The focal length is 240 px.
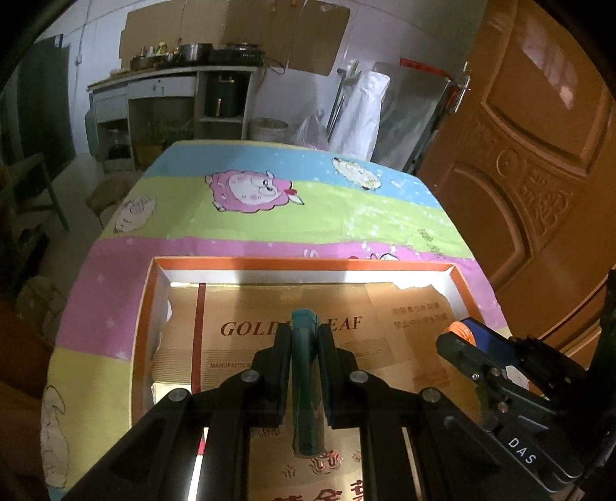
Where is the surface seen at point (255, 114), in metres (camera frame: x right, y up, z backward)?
(-0.383, 1.185, -1.505)

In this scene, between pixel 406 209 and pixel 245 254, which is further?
pixel 406 209

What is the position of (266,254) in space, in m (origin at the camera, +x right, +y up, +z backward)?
(-0.037, 0.014, -0.224)

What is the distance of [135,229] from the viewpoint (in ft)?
0.676

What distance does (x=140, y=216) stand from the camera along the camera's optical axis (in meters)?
0.220

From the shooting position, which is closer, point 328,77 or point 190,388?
point 190,388

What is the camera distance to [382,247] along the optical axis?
10.36 inches

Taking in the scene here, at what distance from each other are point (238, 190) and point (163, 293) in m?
0.172

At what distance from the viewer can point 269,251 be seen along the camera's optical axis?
22.8 centimetres

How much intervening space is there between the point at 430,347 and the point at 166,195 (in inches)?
13.45

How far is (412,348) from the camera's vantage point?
18.7 cm

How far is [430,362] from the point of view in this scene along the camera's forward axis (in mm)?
180

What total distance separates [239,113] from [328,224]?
140.5cm

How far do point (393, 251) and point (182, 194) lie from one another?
0.882ft

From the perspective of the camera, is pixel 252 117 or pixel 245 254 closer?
pixel 245 254

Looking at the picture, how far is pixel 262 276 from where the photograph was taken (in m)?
0.191

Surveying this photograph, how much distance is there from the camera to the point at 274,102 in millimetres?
1458
